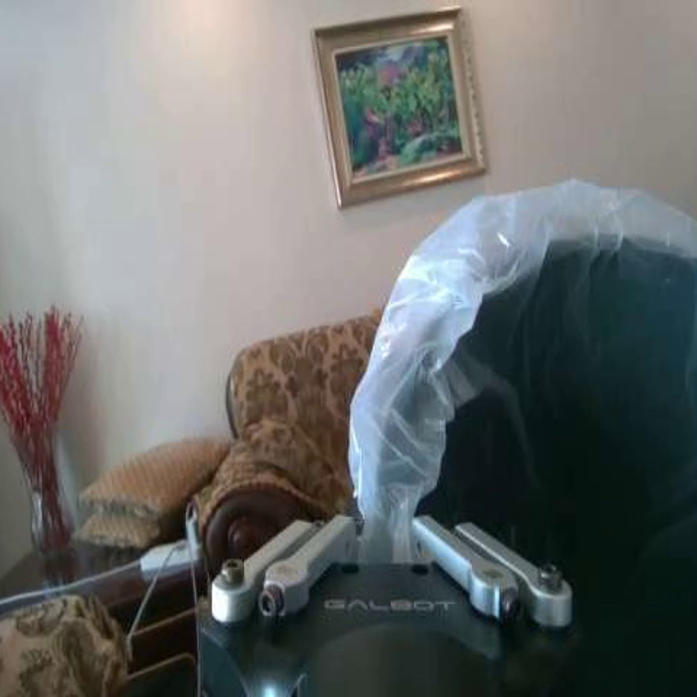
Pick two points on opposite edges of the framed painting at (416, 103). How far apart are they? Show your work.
Real span: about 81.8 cm
Edge pixels: (327, 118), (477, 94)
Span in pixels = sqrt((477 - 327)^2 + (118 - 94)^2) = 152 px
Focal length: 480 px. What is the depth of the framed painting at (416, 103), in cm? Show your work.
Distance from the camera = focal length * real span / span in pixels = 480 * 81.8 / 152 = 258.3 cm
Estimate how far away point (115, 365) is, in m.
2.183
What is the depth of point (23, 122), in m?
2.122
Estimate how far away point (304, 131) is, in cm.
235.8
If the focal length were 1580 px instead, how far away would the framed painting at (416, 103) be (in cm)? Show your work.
Distance from the camera = focal length * real span / span in pixels = 1580 * 81.8 / 152 = 850.3 cm
